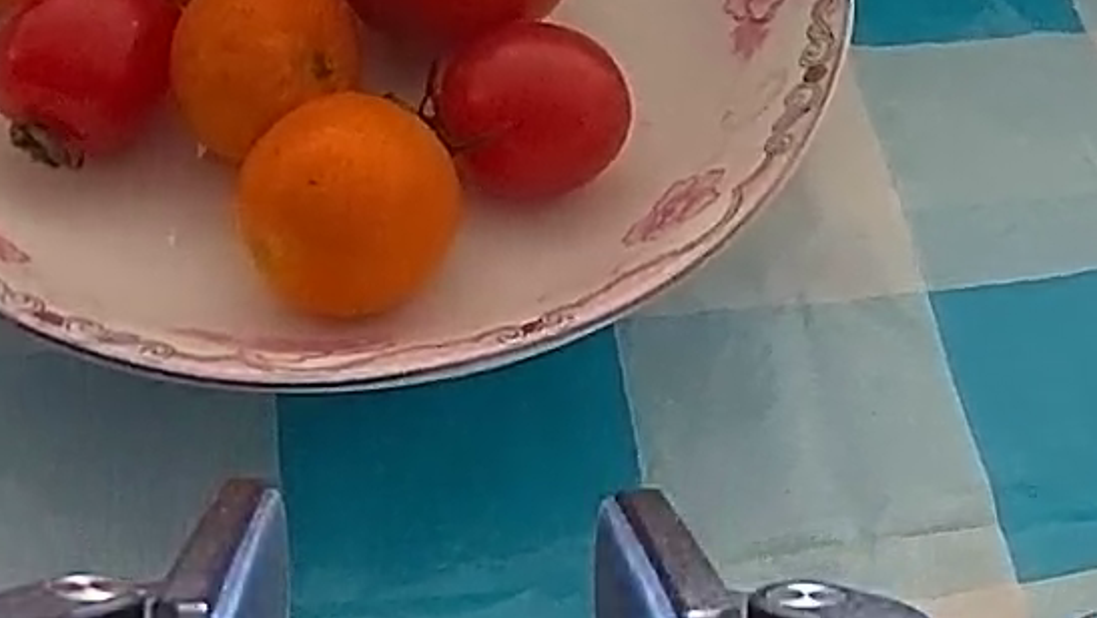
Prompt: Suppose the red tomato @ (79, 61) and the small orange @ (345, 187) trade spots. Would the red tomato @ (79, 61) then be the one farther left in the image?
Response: no

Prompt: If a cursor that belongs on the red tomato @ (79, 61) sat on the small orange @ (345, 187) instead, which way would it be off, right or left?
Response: right

